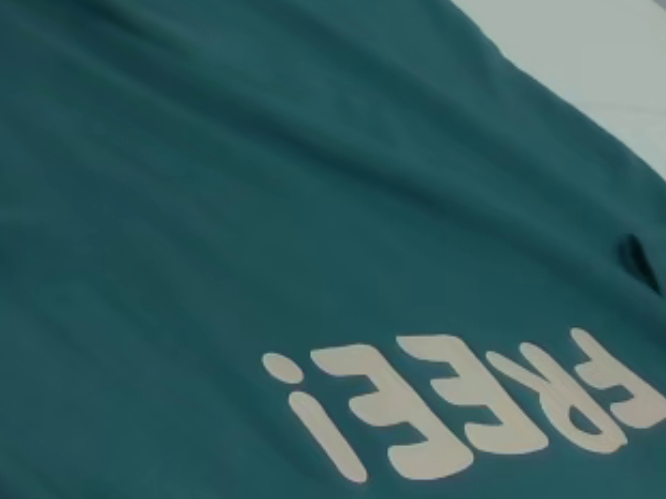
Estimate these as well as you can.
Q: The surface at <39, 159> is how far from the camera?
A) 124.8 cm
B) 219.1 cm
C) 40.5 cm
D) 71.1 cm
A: C
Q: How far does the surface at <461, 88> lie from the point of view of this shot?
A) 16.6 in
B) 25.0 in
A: B
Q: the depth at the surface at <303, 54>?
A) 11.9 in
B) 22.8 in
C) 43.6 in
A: B
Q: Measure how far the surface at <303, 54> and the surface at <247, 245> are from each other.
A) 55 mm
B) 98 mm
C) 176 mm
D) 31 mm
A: C
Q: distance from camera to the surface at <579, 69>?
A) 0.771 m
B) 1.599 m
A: A
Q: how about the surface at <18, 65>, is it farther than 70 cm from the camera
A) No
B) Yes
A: A
